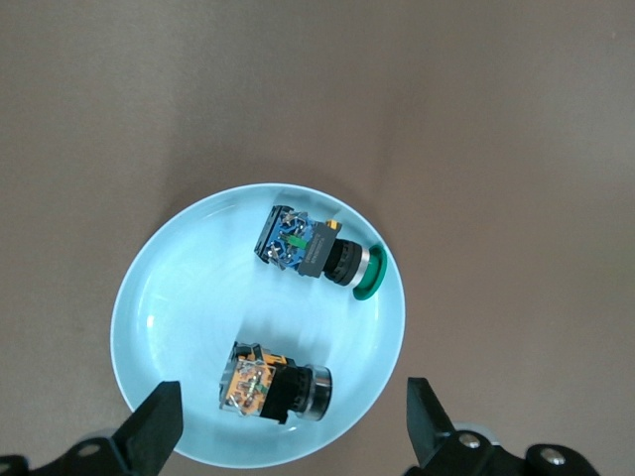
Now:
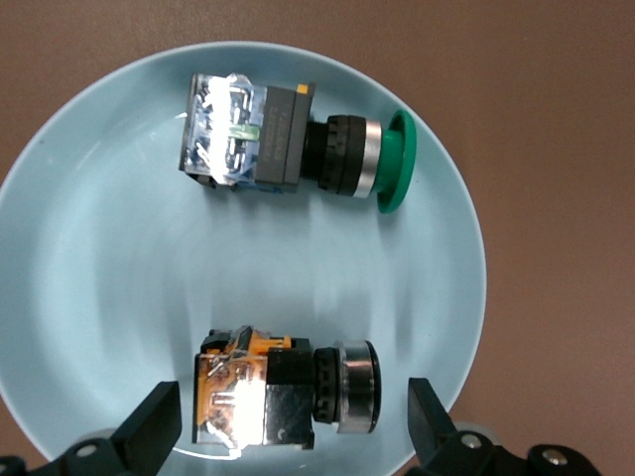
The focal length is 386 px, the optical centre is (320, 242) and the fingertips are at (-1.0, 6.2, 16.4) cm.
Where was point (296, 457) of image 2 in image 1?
[272, 427]
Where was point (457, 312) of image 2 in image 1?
[379, 363]
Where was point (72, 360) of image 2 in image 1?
[146, 342]
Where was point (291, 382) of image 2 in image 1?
[285, 384]
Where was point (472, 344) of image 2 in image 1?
[382, 382]
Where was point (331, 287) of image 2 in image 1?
[312, 331]
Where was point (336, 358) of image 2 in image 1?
[310, 375]
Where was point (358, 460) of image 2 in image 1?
[302, 437]
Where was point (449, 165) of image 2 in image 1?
[398, 284]
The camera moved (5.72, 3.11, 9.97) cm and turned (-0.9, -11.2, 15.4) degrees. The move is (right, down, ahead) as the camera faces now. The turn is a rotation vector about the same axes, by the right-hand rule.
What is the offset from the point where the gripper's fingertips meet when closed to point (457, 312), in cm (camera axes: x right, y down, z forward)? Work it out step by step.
In image 1: (379, 363)
Lens distortion: small
Without the rotation = (379, 363) rotated by (0.9, 11.2, -15.4) degrees = (490, 332)
Parallax in x = 490 - 457 = 33 px
Pixels from centre = 490 - 320 = 170 px
Depth = (focal length * move right - pixels from centre * move ahead) / parallax = (386 * 5.72 - 170 * 9.97) / 33 = (2207.92 - 1694.9) / 33 = 513.02 / 33 = 15.5 cm
Right of the camera = (x - centre x) * depth / focal length = (457 - 320) * 15.5 / 386 = 5.5 cm
Down from the camera = (y - centre y) * depth / focal length = (312 - 242) * 15.5 / 386 = 2.8 cm
Offset = (right, down, depth) - fingertips = (5.5, 2.8, 15.5) - (-1.0, 6.2, 16.4) = (6.5, -3.4, -0.9) cm
Would closing now pinch that exact spot? no
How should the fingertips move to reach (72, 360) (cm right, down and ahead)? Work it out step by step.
In image 1: (146, 342)
Lens distortion: small
Without the rotation = (146, 342) rotated by (0.9, 11.2, -15.4) degrees = (259, 360)
Parallax in x = 259 - 72 = 187 px
Pixels from centre = 259 - 320 = -61 px
Depth = (focal length * move right - pixels from centre * move ahead) / parallax = (386 * 5.72 - (-61) * 9.97) / 187 = (2207.92 - (-608.17)) / 187 = 2816.09 / 187 = 15.1 cm
Right of the camera = (x - centre x) * depth / focal length = (72 - 320) * 15.1 / 386 = -9.7 cm
Down from the camera = (y - centre y) * depth / focal length = (360 - 242) * 15.1 / 386 = 4.6 cm
Offset = (right, down, depth) - fingertips = (-9.7, 4.6, 15.1) - (-1.0, 6.2, 16.4) = (-8.7, -1.6, -1.3) cm
Would closing now pinch that exact spot? no
